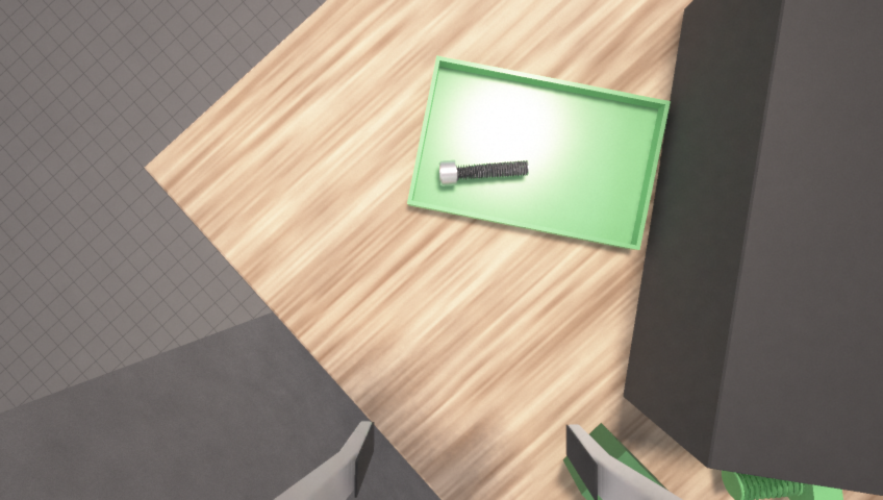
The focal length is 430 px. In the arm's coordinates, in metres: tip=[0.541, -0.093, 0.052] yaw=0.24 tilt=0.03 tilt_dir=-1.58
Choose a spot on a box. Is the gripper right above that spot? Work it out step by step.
Box: pixel (770, 245)
Spot straight below the gripper: (459, 354)
Error right in the image ≈ 0.129 m
Error up in the image ≈ 0.071 m
Image right, in the arm's axes = (cos(yaw), sin(yaw)) = (cos(0.24), sin(0.24)) = (0.971, 0.238)
Image up, in the arm's axes = (-sin(yaw), cos(yaw)) = (-0.238, 0.971)
Move = error right × image right + error up × image up = 0.129 × (0.971, 0.238) + 0.071 × (-0.238, 0.971) = (0.108, 0.100) m
Target = tip + move = (0.541, -0.093) + (0.108, 0.100) = (0.649, 0.007) m
Distance to move = √(0.108² + 0.100²) = 0.147 m
Lined up (within 0.02 m)? 0.147 ≥ 0.02, so no
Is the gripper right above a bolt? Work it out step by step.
Bolt: pixel (480, 171)
Spot straight below the gripper: (459, 354)
Error right in the image ≈ 0.011 m
Error up in the image ≈ 0.115 m
Image right, in the arm's axes = (cos(yaw), sin(yaw)) = (cos(0.24), sin(0.24)) = (0.971, 0.238)
Image up, in the arm's axes = (-sin(yaw), cos(yaw)) = (-0.238, 0.971)
Move = error right × image right + error up × image up = 0.011 × (0.971, 0.238) + 0.115 × (-0.238, 0.971) = (-0.017, 0.114) m
Target = tip + move = (0.541, -0.093) + (-0.017, 0.114) = (0.524, 0.021) m
Distance to move = √((-0.017)² + 0.114²) = 0.115 m
Lined up (within 0.02 m)? 0.115 ≥ 0.02, so no
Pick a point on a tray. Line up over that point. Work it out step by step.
Tray: pixel (560, 143)
Spot straight below the gripper: (459, 354)
Error right in the image ≈ 0.062 m
Error up in the image ≈ 0.135 m
Image right, in the arm's axes = (cos(yaw), sin(yaw)) = (cos(0.24), sin(0.24)) = (0.971, 0.238)
Image up, in the arm's axes = (-sin(yaw), cos(yaw)) = (-0.238, 0.971)
Move = error right × image right + error up × image up = 0.062 × (0.971, 0.238) + 0.135 × (-0.238, 0.971) = (0.028, 0.146) m
Target = tip + move = (0.541, -0.093) + (0.028, 0.146) = (0.569, 0.053) m
Distance to move = √(0.028² + 0.146²) = 0.149 m
Lined up to begin with (within 0.02 m)? 0.149 ≥ 0.02, so no
